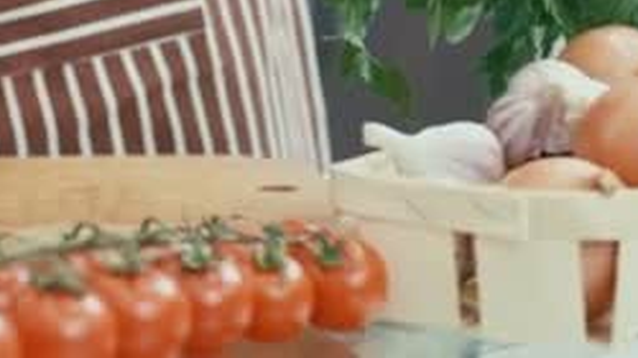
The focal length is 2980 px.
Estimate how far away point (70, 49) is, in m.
1.545
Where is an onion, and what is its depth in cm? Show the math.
Position in the image: (590, 251)
Edge pixels: (552, 159), (611, 305)
Size in pixels = sqrt((611 - 552)^2 + (305 - 159)^2) = 157 px
Actual size: about 6.5 cm
Depth = focal length * actual size / size in pixels = 2980 * 6.5 / 157 = 123.4 cm
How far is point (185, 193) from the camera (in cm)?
147.1
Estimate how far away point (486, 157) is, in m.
1.301
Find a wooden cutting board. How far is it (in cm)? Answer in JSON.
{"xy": [52, 198], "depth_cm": 146.5}
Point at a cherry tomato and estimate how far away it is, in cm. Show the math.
Position in the image: (343, 280)
Edge pixels: (320, 236), (366, 326)
Size in pixels = sqrt((366 - 320)^2 + (326 - 236)^2) = 101 px
Actual size: about 4.0 cm
Depth = focal length * actual size / size in pixels = 2980 * 4.0 / 101 = 118.0 cm
